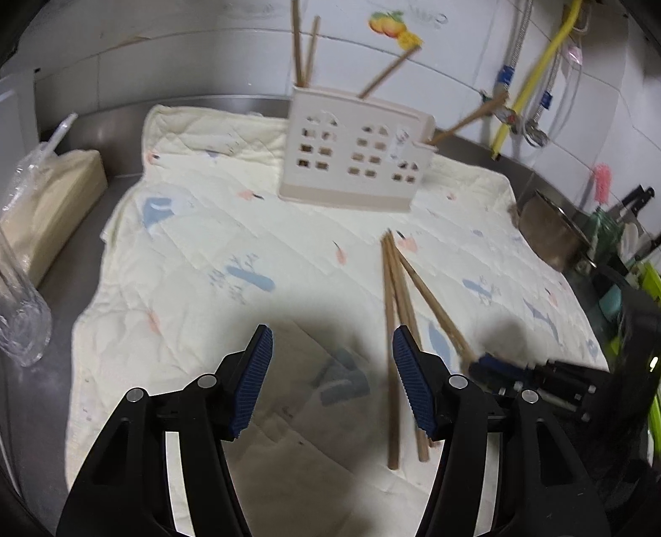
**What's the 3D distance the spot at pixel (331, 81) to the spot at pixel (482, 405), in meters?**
Roughly 0.43 m.

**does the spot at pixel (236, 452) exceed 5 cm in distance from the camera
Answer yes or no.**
yes

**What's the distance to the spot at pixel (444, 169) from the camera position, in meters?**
0.44 m, roughly.

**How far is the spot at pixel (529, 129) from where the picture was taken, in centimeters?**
Its depth is about 39 cm.

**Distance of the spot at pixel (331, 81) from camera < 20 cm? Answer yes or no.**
no

